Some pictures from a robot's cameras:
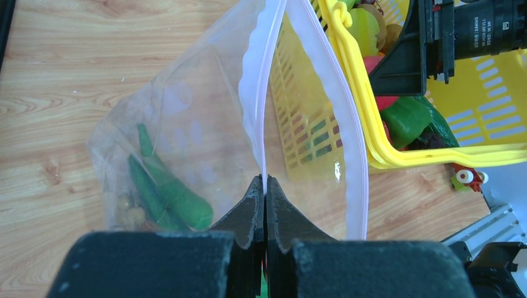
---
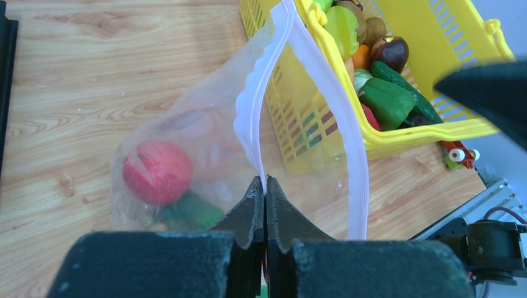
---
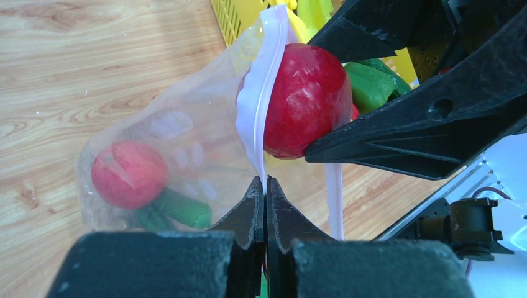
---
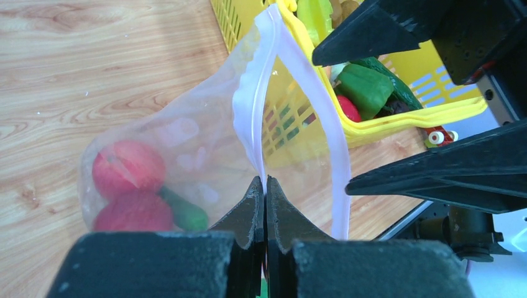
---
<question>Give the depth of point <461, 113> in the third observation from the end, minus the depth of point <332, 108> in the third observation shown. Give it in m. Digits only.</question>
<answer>0.293</answer>
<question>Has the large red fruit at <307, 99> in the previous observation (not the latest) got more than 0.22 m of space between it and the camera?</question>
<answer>no</answer>
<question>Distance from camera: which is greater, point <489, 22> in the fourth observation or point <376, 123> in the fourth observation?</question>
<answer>point <376, 123> in the fourth observation</answer>
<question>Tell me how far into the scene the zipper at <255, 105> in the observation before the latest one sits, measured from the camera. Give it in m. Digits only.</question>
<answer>0.138</answer>
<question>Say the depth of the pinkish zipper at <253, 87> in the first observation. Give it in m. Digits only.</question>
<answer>0.123</answer>
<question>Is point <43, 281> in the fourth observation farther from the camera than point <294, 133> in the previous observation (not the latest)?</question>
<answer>yes</answer>
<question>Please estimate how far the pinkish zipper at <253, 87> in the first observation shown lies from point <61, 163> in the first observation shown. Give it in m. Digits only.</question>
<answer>0.338</answer>
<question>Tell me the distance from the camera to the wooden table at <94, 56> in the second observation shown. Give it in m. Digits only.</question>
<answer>0.433</answer>
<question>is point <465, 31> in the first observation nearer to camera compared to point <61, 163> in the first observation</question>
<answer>yes</answer>
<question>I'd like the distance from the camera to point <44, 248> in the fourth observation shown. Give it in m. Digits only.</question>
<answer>0.319</answer>
